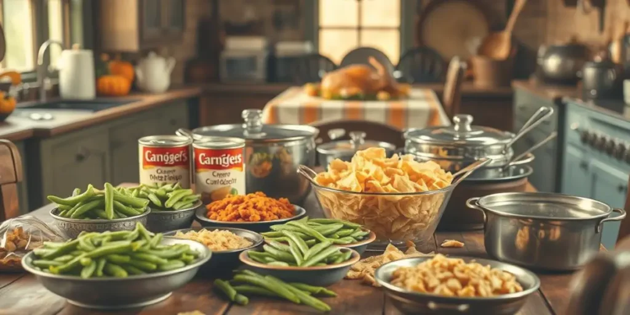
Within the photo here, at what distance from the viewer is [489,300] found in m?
1.03

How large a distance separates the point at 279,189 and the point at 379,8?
4967 mm

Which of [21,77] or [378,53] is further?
[378,53]

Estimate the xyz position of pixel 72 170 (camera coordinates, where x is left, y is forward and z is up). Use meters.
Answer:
(1.05, 3.50, -0.05)

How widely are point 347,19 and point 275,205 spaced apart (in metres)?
5.20

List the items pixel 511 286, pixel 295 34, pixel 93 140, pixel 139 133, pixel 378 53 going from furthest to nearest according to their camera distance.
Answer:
pixel 295 34 > pixel 378 53 > pixel 139 133 > pixel 93 140 > pixel 511 286

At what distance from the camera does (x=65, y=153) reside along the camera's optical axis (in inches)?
133

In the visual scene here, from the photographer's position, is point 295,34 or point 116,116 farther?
point 295,34

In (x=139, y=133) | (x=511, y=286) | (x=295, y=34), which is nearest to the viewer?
(x=511, y=286)

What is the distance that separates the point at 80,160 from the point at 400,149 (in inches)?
78.4

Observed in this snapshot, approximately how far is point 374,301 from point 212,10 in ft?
18.9

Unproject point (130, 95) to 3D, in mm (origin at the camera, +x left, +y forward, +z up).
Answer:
(1160, 5074, 389)

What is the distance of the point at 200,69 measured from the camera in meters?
6.42

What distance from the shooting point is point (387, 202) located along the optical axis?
140cm

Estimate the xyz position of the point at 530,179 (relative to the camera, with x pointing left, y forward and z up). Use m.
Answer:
(-1.37, 5.15, -0.14)

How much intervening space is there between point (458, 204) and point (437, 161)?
123mm

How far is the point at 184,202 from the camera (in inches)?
59.4

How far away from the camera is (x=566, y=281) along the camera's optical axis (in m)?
1.29

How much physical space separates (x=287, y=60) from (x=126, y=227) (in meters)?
5.03

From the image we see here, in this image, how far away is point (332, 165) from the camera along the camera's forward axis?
1.53 m

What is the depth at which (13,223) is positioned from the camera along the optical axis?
4.64 feet

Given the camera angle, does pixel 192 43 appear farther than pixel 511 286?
Yes

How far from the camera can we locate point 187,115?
5.90m
